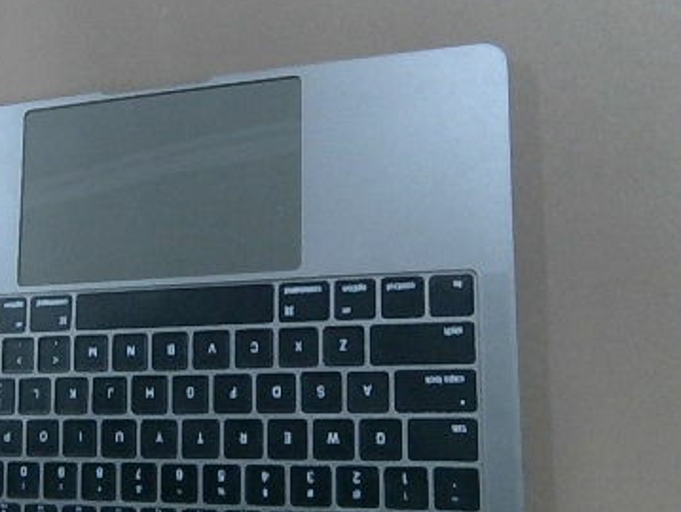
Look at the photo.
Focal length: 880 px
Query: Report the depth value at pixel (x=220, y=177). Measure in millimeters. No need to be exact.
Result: It's 386mm away.
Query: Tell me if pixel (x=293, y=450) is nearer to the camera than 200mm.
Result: no
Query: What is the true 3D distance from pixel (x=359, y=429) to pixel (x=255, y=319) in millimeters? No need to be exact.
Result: approx 64mm
